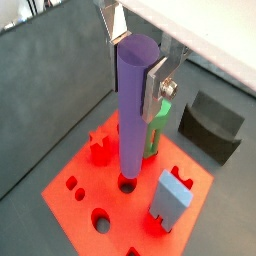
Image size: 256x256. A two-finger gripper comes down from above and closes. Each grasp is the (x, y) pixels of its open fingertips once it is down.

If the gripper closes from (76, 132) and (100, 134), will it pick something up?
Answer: No

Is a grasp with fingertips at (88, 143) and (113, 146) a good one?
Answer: Yes

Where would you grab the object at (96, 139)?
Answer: [[86, 153], [114, 143]]

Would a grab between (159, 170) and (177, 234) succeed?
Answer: Yes

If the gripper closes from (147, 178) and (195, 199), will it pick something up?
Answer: Yes

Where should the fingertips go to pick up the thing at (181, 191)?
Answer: [[147, 171], [196, 230]]

